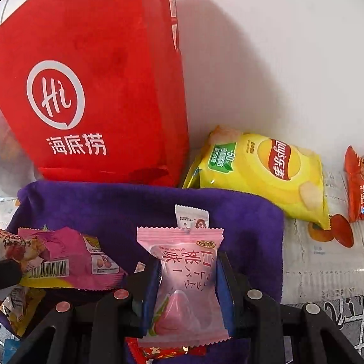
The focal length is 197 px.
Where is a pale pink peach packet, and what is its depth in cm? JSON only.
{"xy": [184, 287], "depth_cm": 9.6}
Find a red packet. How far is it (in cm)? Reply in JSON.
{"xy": [165, 352], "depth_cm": 12.3}
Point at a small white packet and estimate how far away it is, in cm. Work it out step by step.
Location: (192, 217)
Opposite edges: (176, 216), (209, 216)
Size in the image = 209 - 176 = 33 px
Real size ≈ 3.2 cm
Depth = focal length * real size / size in the image = 197 * 3.2 / 33 = 19.1 cm
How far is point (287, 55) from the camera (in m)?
0.165
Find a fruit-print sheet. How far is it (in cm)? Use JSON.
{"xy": [343, 265], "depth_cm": 17.8}
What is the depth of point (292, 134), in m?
0.254
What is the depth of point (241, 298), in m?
0.076
